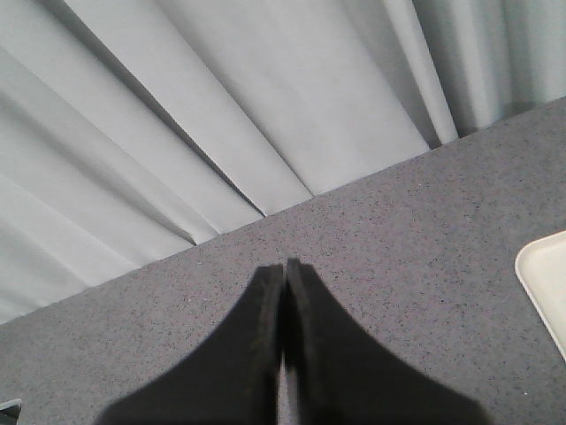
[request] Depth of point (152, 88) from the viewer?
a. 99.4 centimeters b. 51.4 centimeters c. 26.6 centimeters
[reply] b
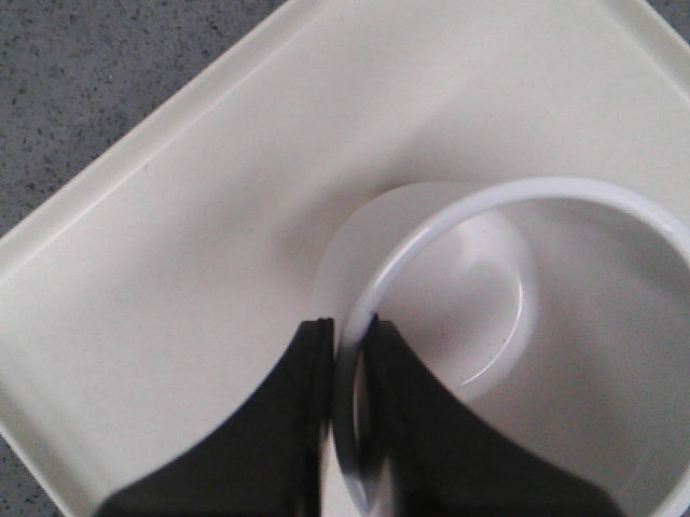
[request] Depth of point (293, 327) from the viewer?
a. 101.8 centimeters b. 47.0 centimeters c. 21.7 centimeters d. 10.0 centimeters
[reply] c
